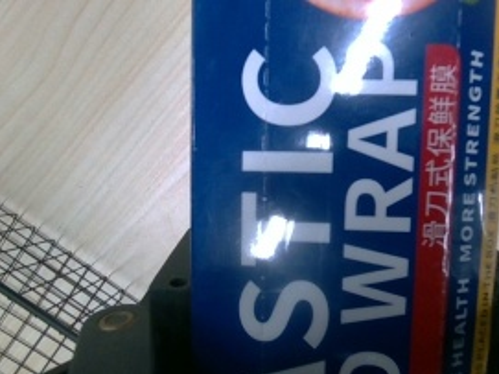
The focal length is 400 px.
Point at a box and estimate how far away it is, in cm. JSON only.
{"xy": [350, 93], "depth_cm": 6.3}
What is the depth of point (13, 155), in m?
0.24
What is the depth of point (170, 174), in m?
0.24
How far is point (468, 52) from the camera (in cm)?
6.2
